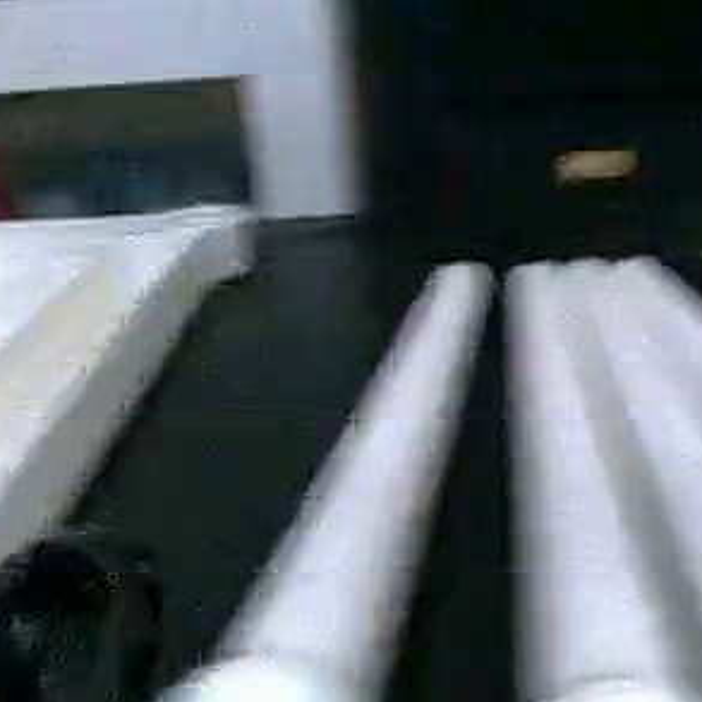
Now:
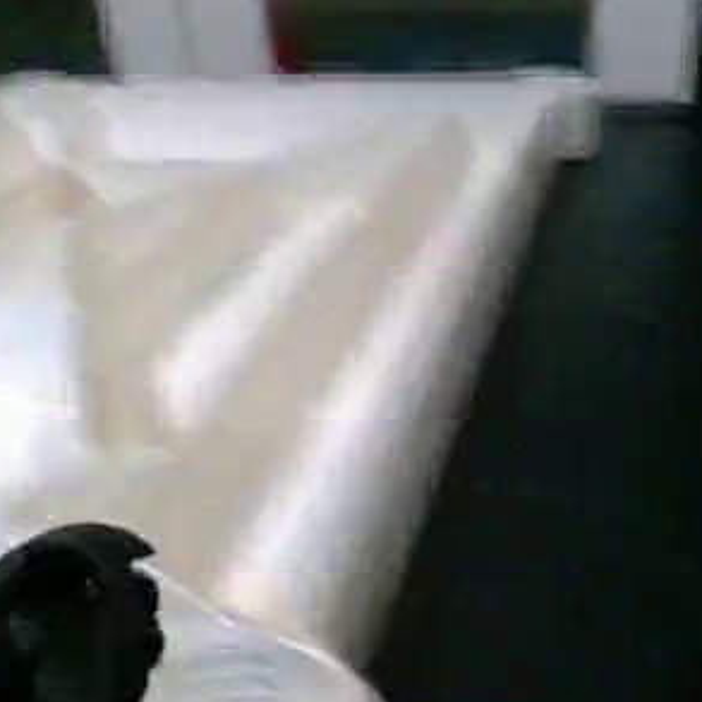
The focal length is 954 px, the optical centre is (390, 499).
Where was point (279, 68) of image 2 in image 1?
out of view
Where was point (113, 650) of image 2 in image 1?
on the gripper
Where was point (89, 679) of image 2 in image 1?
on the gripper
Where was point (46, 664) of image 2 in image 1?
on the gripper
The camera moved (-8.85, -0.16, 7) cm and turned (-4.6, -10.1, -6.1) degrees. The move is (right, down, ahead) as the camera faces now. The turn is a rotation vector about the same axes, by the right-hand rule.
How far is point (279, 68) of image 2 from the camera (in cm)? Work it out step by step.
In image 1: out of view, so can't triangulate
Depth by eye ~ 78.5 cm
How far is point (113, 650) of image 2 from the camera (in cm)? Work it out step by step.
In image 1: it moves with the camera, so can't triangulate
Depth by eye ~ 8.9 cm
